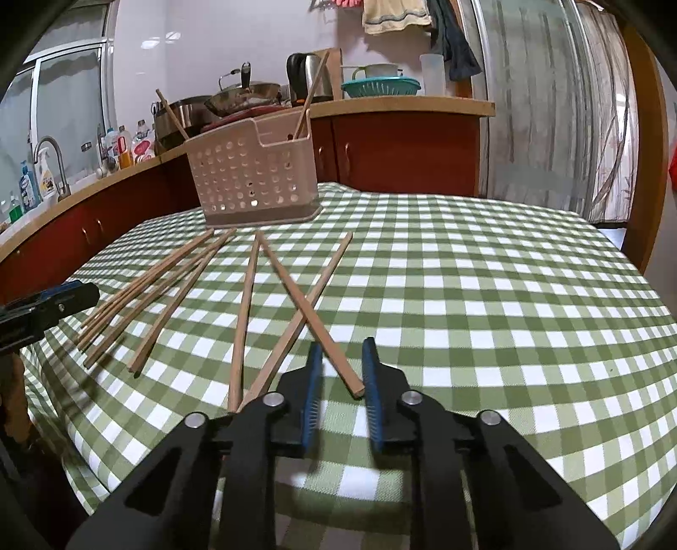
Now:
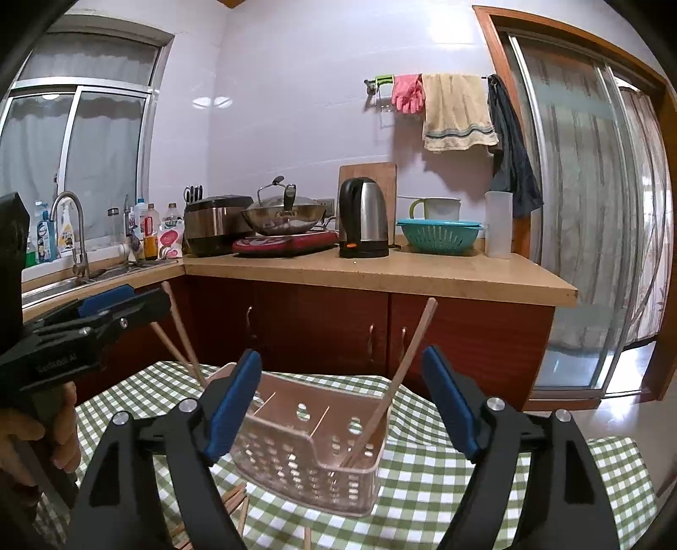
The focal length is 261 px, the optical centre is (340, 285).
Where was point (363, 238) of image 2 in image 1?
[309, 94]
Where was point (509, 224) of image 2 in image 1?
[443, 80]
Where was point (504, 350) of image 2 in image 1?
[438, 155]
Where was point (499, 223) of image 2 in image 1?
[434, 80]
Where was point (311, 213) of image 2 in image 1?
[266, 91]
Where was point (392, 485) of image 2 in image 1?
[334, 208]
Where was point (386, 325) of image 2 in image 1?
[332, 147]
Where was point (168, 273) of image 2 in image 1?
[145, 165]
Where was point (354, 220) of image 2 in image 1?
[301, 81]
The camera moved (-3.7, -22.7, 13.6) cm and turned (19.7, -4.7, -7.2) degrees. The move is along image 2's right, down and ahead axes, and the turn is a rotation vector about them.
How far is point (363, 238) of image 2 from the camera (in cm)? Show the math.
In image 1: (309, 94)
Lens distortion: too large to triangulate
Depth ≈ 70.7 cm
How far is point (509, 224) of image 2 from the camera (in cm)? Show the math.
In image 1: (443, 80)
Lens distortion: too large to triangulate
Depth ≈ 67.4 cm
